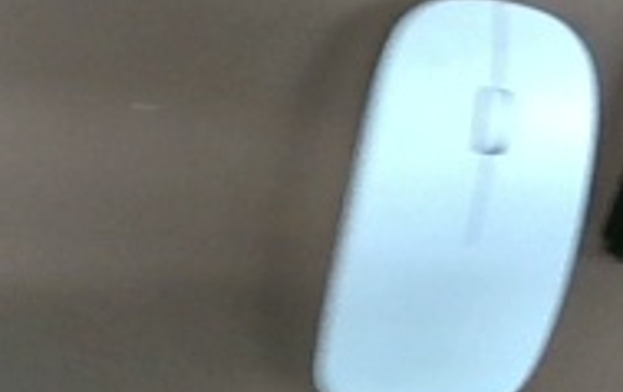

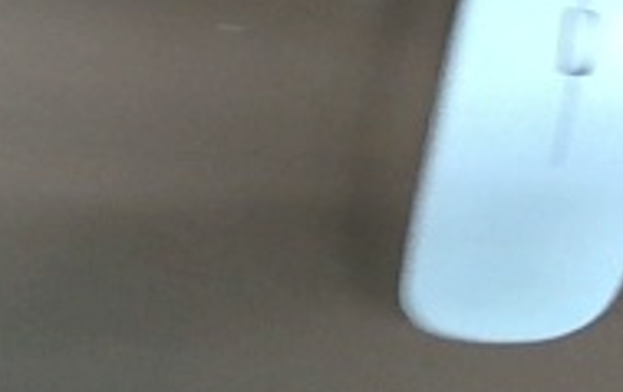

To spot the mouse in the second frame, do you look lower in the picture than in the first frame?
No.
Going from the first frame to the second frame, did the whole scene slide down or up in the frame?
Up.
